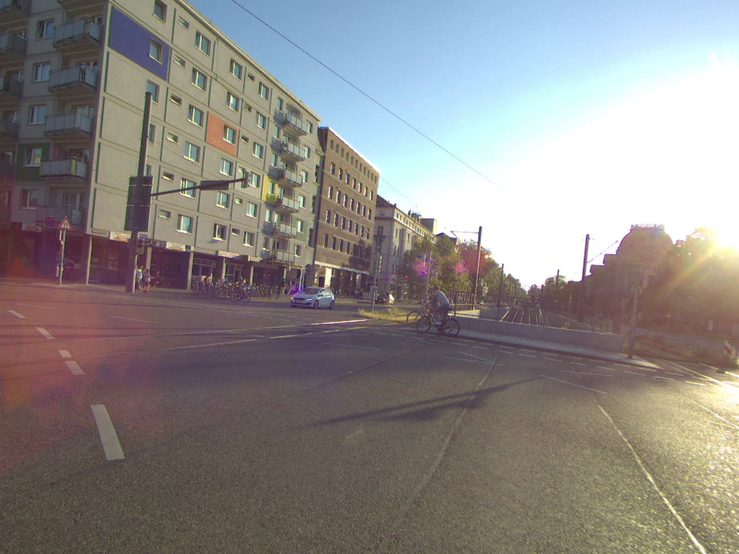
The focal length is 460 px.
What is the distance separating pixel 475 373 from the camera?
29.5 ft

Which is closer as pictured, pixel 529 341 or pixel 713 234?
pixel 529 341

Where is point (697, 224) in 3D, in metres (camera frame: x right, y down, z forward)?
(57.36, -8.75, 83.55)

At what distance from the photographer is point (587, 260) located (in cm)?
3536

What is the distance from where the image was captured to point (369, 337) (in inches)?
512

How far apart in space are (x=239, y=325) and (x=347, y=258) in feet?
184

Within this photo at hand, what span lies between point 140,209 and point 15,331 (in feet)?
71.2

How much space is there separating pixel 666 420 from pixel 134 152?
109 ft

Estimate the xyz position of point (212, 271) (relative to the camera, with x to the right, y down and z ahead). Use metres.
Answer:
(-15.60, -0.53, 44.27)

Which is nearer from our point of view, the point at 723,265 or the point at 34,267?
the point at 34,267

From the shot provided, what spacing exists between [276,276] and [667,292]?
66.1 metres

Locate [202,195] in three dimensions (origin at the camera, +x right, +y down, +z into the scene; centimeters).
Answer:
(-1404, -656, 3765)

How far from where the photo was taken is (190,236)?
36.7 meters

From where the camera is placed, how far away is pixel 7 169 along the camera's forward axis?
99.3 ft

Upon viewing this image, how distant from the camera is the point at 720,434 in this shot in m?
6.55

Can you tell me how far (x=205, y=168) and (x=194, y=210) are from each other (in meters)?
3.73

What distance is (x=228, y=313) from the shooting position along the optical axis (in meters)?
15.9

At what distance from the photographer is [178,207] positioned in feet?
116

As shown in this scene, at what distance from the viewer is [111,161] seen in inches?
1154

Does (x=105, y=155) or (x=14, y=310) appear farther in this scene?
(x=105, y=155)

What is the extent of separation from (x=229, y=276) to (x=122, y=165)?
17.6 meters

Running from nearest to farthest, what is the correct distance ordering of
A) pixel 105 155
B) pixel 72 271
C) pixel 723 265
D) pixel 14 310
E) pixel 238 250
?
1. pixel 14 310
2. pixel 105 155
3. pixel 72 271
4. pixel 238 250
5. pixel 723 265

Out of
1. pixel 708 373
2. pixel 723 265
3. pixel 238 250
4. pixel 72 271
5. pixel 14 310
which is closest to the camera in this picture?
pixel 14 310
